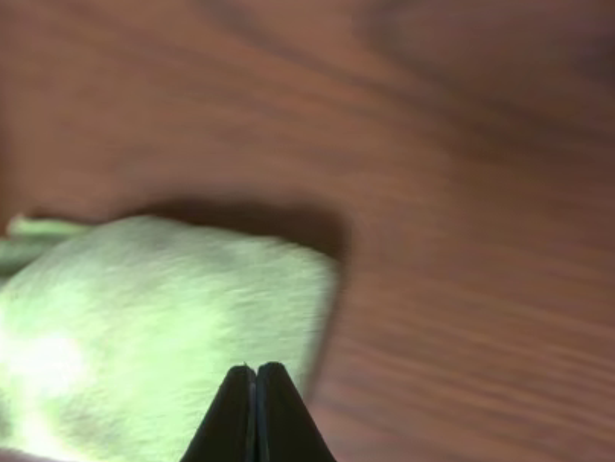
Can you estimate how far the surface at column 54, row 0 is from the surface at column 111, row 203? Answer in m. Straight line: 0.117 metres.
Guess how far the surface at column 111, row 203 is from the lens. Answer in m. It's roughly 0.244 metres from the lens.
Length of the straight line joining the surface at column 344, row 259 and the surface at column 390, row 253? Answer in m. Around 0.021 metres.
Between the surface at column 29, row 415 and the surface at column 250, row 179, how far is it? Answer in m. I'd say 0.148 metres.
